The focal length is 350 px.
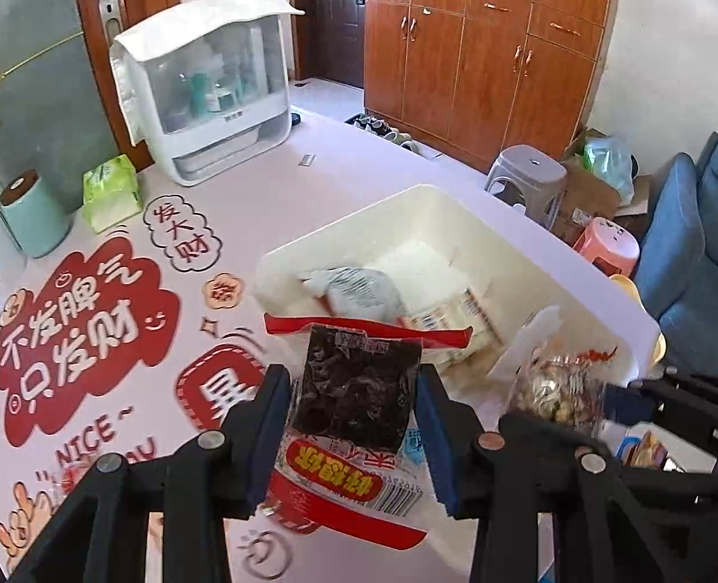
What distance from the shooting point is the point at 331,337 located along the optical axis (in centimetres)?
11.9

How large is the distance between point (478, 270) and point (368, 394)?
0.312 m

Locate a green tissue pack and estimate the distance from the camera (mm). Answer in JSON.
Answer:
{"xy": [110, 190], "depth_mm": 442}

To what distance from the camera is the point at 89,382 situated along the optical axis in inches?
12.29

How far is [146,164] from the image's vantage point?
22.99 inches

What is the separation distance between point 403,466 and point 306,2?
3441mm

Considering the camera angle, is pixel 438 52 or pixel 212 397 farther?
pixel 438 52

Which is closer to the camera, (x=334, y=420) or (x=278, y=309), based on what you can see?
(x=334, y=420)

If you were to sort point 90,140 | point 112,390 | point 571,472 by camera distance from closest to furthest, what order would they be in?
point 571,472
point 112,390
point 90,140

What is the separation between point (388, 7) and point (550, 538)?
227.3 centimetres

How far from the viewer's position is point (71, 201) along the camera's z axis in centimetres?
52.3

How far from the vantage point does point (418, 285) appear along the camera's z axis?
408 millimetres

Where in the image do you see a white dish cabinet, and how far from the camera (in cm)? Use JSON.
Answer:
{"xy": [211, 81], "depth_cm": 45.1}

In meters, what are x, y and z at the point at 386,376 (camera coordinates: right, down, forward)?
(0.009, 0.028, 0.116)

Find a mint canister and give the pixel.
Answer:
[33, 219]

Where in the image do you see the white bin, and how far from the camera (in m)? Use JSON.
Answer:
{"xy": [469, 219], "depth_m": 0.369}

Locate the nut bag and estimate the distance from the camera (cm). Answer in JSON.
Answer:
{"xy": [554, 390], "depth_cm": 13.1}

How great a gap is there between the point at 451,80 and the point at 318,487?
2.005 meters

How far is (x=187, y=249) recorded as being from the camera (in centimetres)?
44.3

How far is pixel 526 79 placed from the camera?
132.7 centimetres

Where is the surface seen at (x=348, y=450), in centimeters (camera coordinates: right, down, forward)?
(-0.3, 5.4, 11.1)

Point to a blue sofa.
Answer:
(715, 241)

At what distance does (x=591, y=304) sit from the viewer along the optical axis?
397 millimetres
